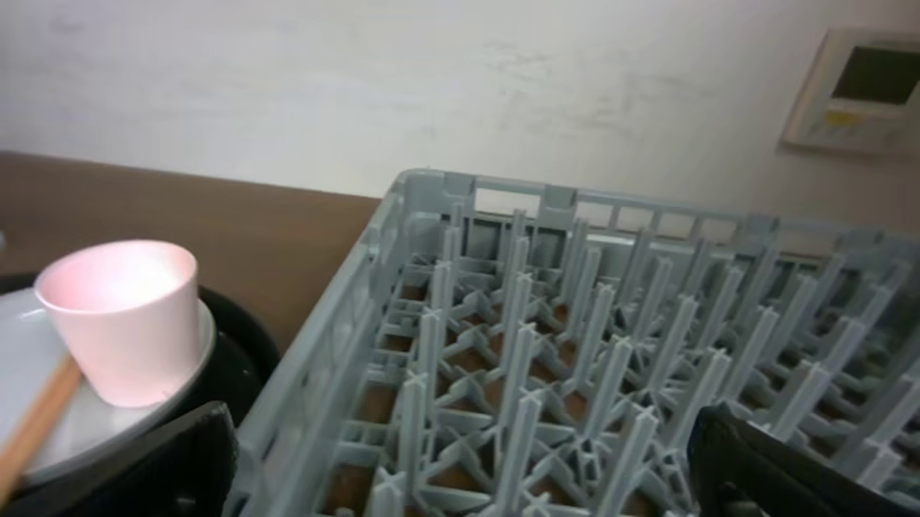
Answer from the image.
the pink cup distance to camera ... 29 centimeters
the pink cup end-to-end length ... 10 centimeters
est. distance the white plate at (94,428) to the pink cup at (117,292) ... 8 centimeters
